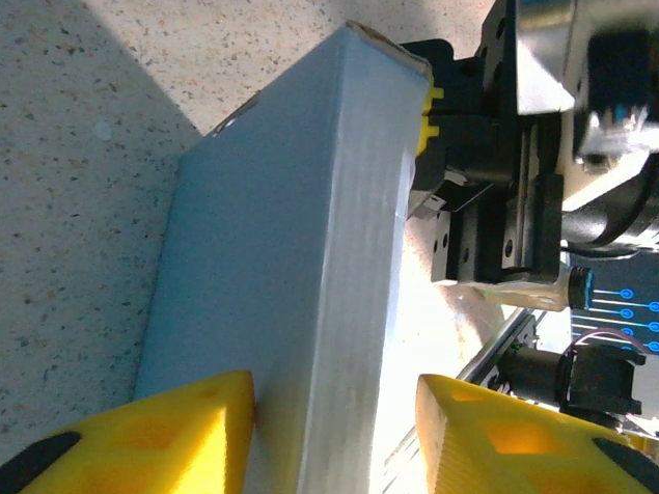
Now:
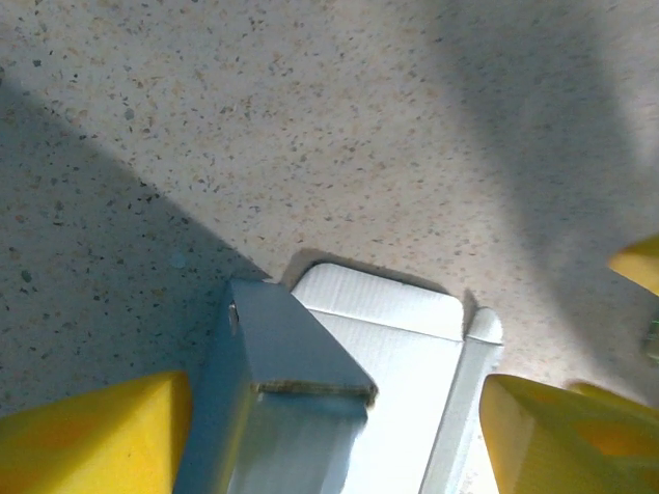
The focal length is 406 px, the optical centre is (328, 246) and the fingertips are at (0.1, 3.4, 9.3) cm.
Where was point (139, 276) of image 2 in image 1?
[54, 139]
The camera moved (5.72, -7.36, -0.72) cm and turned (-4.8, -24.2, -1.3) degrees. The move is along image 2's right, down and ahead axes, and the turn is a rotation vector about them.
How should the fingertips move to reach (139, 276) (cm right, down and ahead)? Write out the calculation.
Same point in image 1: (54, 139)
Lens distortion: small
Corrected for the turn = (54, 139) rotated by (4.8, 24.2, 1.3) degrees = (257, 118)
Disparity in y = 118 - 276 = -158 px
Pixels from centre = 118 - 246 = -128 px
Depth = (focal length * move down - pixels from centre * move ahead) / disparity = (406 * (-7.36) - (-128) * (-0.72)) / (-158) = (-2988.16 - 92.16) / (-158) = -3080.32 / (-158) = 19.5 cm
Right of the camera = (x - centre x) * depth / focal length = (139 - 328) * 19.5 / 406 = -9.1 cm
Down from the camera = (y - centre y) * depth / focal length = (276 - 246) * 19.5 / 406 = 1.4 cm
Offset = (right, down, depth) - fingertips = (-9.1, 1.4, 19.5) - (0.1, 3.4, 9.3) = (-9.2, -2.0, 10.2) cm
Would the fingertips close on that exact spot? no
